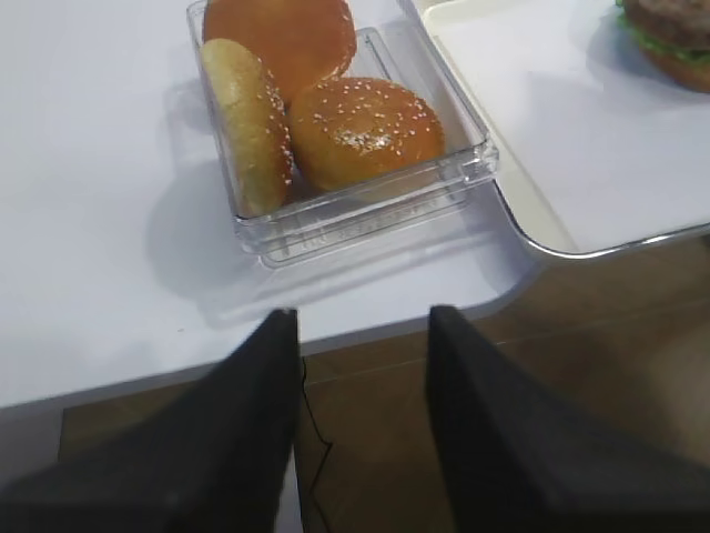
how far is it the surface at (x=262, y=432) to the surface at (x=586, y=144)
approx. 32.1 centimetres

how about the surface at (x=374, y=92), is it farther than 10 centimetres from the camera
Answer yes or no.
yes

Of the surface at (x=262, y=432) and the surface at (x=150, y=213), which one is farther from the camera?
the surface at (x=150, y=213)

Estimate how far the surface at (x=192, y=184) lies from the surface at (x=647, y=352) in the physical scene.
approx. 106.3 centimetres

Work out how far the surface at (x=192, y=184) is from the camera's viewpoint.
approx. 35.6 centimetres

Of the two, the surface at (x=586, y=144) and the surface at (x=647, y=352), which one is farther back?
the surface at (x=647, y=352)

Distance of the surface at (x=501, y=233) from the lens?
approx. 31.7 centimetres

